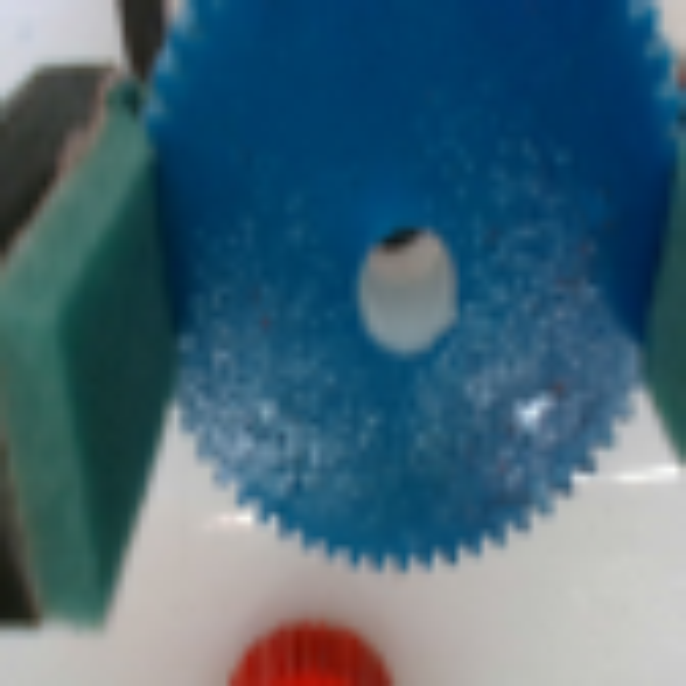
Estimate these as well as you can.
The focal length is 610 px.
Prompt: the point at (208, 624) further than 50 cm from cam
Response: no

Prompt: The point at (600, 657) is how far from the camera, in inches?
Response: It's roughly 13.1 in from the lens.

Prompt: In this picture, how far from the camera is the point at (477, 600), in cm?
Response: Roughly 32.1 cm from the viewpoint.

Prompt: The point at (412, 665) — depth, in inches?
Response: Approximately 13.3 in.

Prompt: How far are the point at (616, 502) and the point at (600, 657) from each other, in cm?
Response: Just about 11.2 cm.

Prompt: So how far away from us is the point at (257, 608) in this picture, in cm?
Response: Estimated at 32.5 cm.

